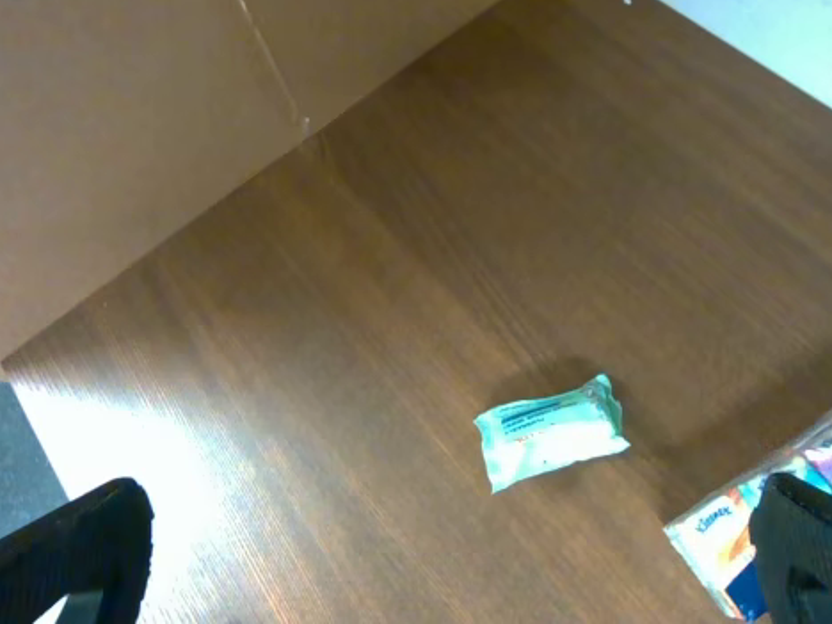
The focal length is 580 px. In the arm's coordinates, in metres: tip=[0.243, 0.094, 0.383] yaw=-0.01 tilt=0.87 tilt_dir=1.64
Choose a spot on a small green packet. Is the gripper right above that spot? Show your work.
Small green packet: at (546, 434)
Where the gripper would land: (514, 549)
Offset right in the image: about 0.027 m
Offset up in the image: about 0.082 m
Image right, in the arm's axes = (cos(yaw), sin(yaw)) = (cos(-0.01), sin(-0.01)) = (1.000, -0.010)
Image up, in the arm's axes = (-sin(yaw), cos(yaw)) = (0.010, 1.000)
Move = offset right * image right + offset up * image up = 0.027 * (1.000, -0.010) + 0.082 * (0.010, 1.000) = (0.028, 0.082) m
New position = tip + move = (0.243, 0.094) + (0.028, 0.082) = (0.271, 0.176) m
Length of the move = sqrt(0.028^2 + 0.082^2) = 0.087 m
Lined up (within 0.02 m)? 0.087 >= 0.02, so no
